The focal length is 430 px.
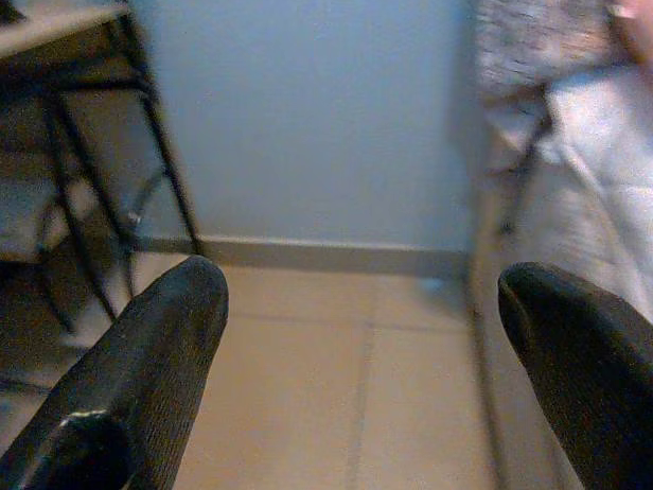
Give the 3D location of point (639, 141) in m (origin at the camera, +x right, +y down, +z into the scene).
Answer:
(0.320, -0.106, 0.436)

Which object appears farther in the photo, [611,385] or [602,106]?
[602,106]

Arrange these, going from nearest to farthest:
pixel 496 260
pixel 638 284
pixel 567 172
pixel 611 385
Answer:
pixel 611 385 → pixel 638 284 → pixel 567 172 → pixel 496 260

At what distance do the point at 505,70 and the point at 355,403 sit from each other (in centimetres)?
63.4

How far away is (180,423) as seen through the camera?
7.4 centimetres

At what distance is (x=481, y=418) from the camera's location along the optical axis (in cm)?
80.1

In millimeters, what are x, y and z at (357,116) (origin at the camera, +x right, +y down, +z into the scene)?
(64, -264, 883)

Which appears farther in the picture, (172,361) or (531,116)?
(531,116)

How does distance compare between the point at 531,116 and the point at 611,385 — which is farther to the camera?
the point at 531,116

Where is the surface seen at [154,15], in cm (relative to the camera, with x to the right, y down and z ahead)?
(-34.2, -45.6, 85.5)

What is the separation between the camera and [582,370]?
7.2cm

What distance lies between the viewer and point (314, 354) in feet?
3.042

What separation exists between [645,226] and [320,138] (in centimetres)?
65.3

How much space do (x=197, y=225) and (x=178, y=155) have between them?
0.201 m

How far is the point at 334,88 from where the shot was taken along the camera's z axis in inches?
33.94

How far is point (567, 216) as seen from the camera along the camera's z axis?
0.482m

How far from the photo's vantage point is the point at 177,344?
7.1cm

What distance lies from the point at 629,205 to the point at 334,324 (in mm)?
685

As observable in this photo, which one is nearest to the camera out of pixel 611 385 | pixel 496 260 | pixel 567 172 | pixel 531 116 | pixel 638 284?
pixel 611 385

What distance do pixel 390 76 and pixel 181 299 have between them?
2.760 ft

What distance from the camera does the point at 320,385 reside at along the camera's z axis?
2.865 feet

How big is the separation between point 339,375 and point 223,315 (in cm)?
82.9

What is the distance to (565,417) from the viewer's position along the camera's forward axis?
0.255ft
